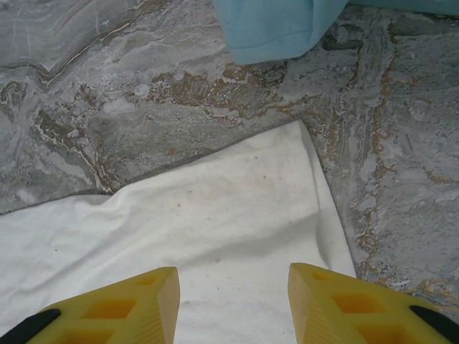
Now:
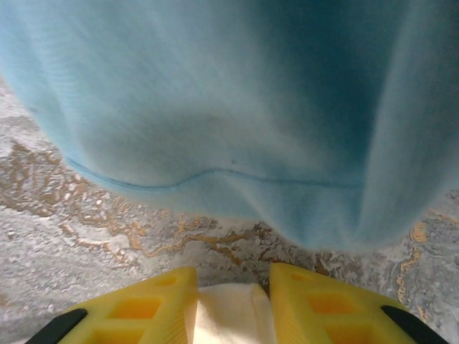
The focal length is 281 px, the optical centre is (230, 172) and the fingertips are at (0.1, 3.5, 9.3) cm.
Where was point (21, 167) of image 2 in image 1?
[187, 84]
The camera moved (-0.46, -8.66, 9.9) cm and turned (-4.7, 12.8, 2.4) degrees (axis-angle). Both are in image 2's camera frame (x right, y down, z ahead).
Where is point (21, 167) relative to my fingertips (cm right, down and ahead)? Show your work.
Same point in image 1: (187, 84)
Lens distortion: small
With the camera's turn undone = (187, 84) rotated by (4.7, -12.8, -2.4) degrees = (112, 55)
Disparity in y = 55 - 167 = -112 px
Pixels from centre = 55 - 172 = -117 px
Depth = (focal length * move down - pixels from centre * move ahead) / disparity = (281 * (-8.66) - (-117) * 9.9) / (-112) = (-2433.46 - (-1158.3)) / (-112) = -1275.16 / (-112) = 11.4 cm
Right of the camera = (x - centre x) * depth / focal length = (21 - 230) * 11.4 / 281 = -8.5 cm
Down from the camera = (y - centre y) * depth / focal length = (167 - 172) * 11.4 / 281 = -0.2 cm
Offset = (right, down, depth) - fingertips = (-8.5, -0.2, 11.4) - (0.1, 3.5, 9.3) = (-8.6, -3.7, 2.1) cm
Between the fingers? no
